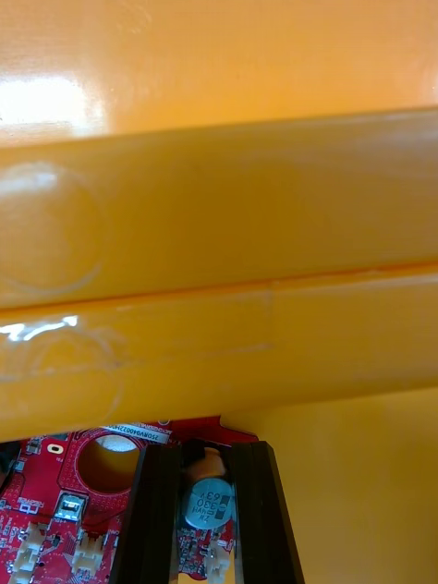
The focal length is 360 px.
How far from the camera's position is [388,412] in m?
0.119

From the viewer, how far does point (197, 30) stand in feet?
0.275

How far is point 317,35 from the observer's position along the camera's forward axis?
3.42 inches

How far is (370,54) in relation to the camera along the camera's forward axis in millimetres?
89

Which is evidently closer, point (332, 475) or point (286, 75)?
point (286, 75)

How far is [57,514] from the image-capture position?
109 mm

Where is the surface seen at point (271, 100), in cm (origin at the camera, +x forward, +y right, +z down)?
(9.0, 1.3, -4.8)

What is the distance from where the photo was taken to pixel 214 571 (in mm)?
115

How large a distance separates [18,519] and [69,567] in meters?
0.023

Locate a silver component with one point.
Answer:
[206, 505]

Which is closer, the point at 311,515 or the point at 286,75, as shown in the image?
the point at 286,75

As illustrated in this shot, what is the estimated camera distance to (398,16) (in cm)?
8.7

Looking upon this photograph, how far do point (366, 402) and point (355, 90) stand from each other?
0.091 metres

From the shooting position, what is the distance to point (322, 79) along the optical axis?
0.090m

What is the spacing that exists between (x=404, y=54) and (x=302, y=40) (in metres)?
0.026

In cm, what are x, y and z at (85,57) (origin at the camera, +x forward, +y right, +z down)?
(8.3, -3.1, -5.5)

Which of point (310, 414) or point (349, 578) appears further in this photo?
point (349, 578)

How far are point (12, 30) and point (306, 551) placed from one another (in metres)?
0.181
